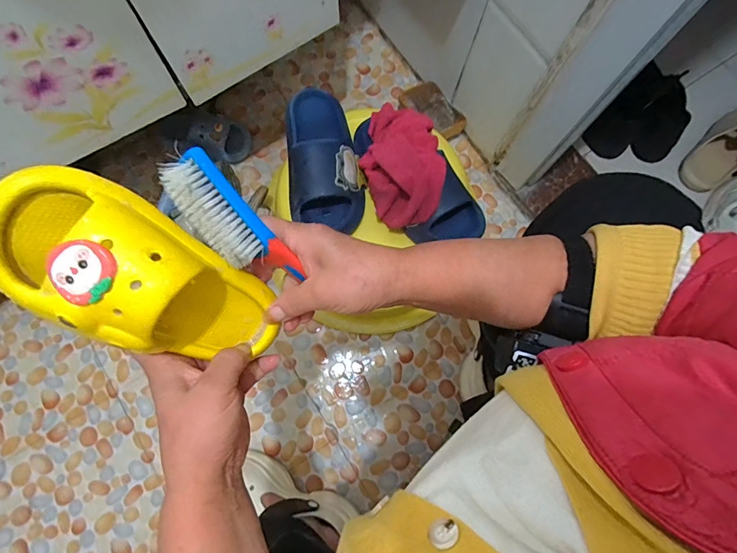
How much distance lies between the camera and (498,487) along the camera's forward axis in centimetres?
19.2

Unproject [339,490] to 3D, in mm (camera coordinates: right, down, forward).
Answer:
(-52, 384, 710)

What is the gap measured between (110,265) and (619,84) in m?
0.640

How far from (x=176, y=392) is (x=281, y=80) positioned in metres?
0.829

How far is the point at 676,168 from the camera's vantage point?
2.741 feet

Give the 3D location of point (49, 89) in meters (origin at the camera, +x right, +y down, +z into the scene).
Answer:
(-0.379, -0.222, 0.469)

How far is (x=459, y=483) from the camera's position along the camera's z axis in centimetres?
21.0

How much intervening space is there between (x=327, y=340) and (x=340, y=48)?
0.678m

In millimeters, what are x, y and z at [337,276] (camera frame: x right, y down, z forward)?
(-23, 0, 287)

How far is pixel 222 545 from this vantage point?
0.258 m

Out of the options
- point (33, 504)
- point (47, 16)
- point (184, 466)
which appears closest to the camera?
point (184, 466)

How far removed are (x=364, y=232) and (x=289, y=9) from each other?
33.9cm

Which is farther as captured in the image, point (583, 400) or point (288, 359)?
point (288, 359)

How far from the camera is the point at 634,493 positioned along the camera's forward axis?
0.152 metres

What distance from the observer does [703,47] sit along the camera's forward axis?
88.9 centimetres

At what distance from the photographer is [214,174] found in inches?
10.66

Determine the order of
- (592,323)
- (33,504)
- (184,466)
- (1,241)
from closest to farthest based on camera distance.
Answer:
1. (1,241)
2. (184,466)
3. (592,323)
4. (33,504)

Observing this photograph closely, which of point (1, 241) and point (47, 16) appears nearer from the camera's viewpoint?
point (1, 241)

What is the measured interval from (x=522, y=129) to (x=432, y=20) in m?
0.279

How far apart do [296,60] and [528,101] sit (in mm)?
546

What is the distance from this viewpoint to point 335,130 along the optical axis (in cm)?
65.0

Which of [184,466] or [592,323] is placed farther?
[592,323]

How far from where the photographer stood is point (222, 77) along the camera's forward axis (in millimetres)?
580
